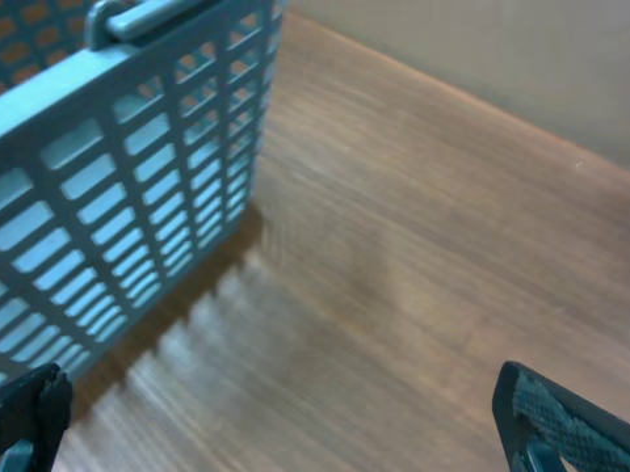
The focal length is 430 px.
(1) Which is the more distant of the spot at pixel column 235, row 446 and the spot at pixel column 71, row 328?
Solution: Of the spot at pixel column 235, row 446 and the spot at pixel column 71, row 328, the one with the larger depth is the spot at pixel column 235, row 446.
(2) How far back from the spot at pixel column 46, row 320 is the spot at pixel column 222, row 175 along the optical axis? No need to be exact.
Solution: The depth of the spot at pixel column 222, row 175 minus the depth of the spot at pixel column 46, row 320 comes out to 8cm.
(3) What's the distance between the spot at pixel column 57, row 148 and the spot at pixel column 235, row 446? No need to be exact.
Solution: The real-world distance between the spot at pixel column 57, row 148 and the spot at pixel column 235, row 446 is approximately 26cm.
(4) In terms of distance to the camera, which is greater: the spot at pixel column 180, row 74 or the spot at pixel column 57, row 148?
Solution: Between the spot at pixel column 180, row 74 and the spot at pixel column 57, row 148, the more distant from the lens is the spot at pixel column 180, row 74.
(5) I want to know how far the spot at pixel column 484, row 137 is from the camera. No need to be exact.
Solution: The distance from the camera to the spot at pixel column 484, row 137 is 54cm.
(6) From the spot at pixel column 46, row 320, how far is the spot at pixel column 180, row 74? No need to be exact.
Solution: From the spot at pixel column 46, row 320 to the spot at pixel column 180, row 74 it is 16cm.
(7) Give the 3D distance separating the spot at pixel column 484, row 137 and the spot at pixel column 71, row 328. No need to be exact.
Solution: The distance of the spot at pixel column 484, row 137 from the spot at pixel column 71, row 328 is about 50cm.
